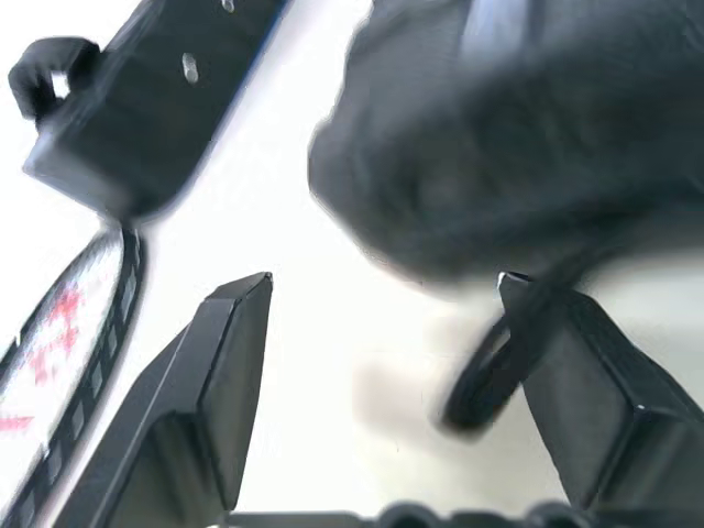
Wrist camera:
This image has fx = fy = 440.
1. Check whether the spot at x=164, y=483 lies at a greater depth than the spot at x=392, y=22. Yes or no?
No
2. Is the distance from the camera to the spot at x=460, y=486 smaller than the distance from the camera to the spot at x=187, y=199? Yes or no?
Yes
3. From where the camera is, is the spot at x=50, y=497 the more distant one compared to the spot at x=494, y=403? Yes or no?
Yes
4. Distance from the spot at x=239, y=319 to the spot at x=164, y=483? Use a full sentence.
The Euclidean distance from the spot at x=164, y=483 to the spot at x=239, y=319 measures 2.7 centimeters.
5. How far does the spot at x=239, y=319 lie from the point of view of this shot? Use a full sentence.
Seen from the camera, the spot at x=239, y=319 lies at a depth of 7.5 centimeters.
